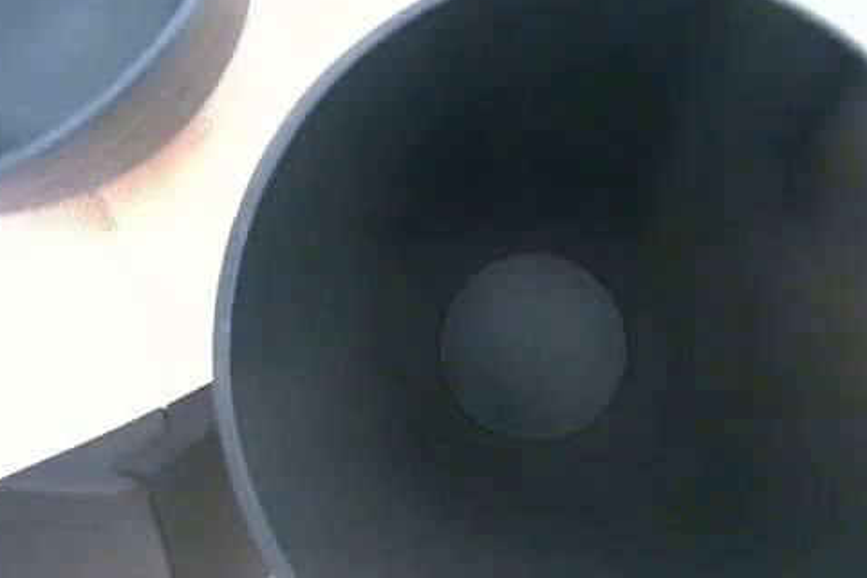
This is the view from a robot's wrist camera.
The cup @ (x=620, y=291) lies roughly 5.1 cm from the fingertips.
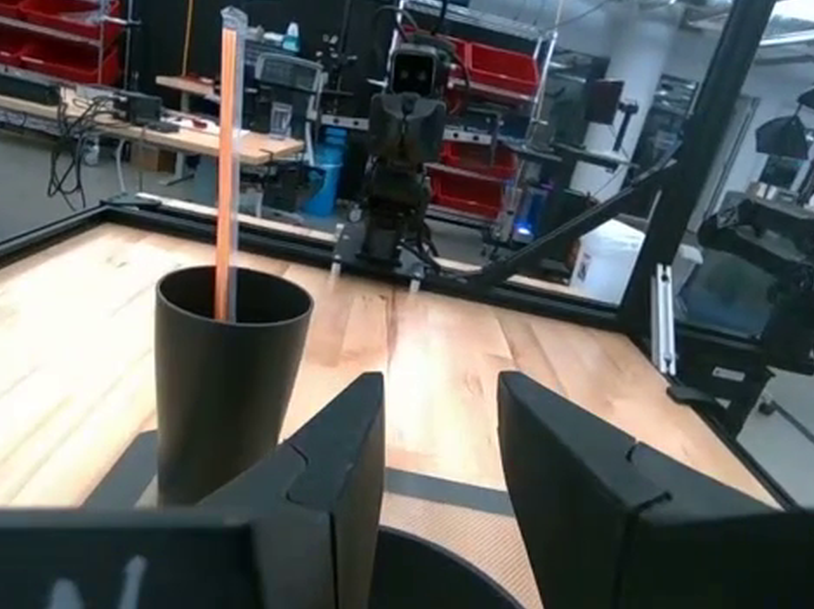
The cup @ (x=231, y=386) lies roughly 17.6 cm from the fingertips.
